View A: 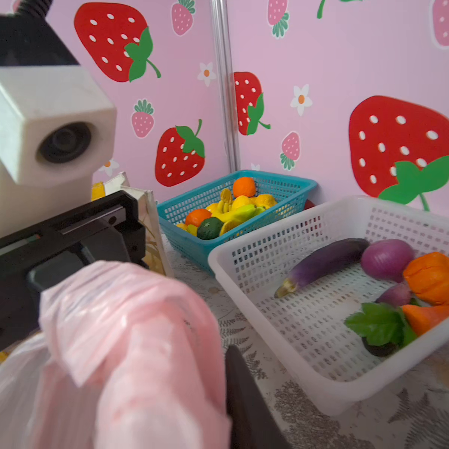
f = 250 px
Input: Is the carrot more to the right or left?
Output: Right
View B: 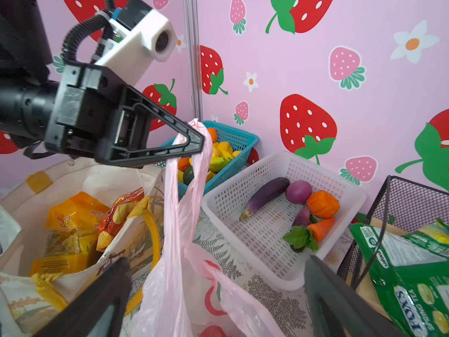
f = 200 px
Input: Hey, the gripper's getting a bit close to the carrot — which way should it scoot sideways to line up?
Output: Right
